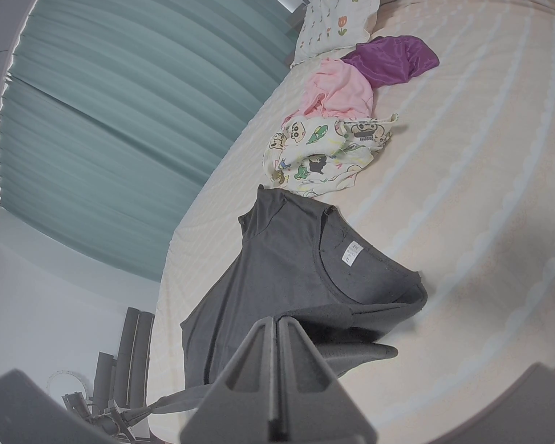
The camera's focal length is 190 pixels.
The z-distance from the camera to the spot at 253,83 is 1287 mm.
The photo places the spot at 421,107 at a depth of 241 mm.
As for the spot at 199,218 and the spot at 268,189, the farther away is the spot at 199,218.
The distance between the camera and the spot at 112,131 comes out to 1132 mm.
The range offset of the spot at 101,277 beyond the spot at 218,307 is 1338 mm.
Measured point to point, the spot at 101,277 and the spot at 112,131 are 1812 mm apart.
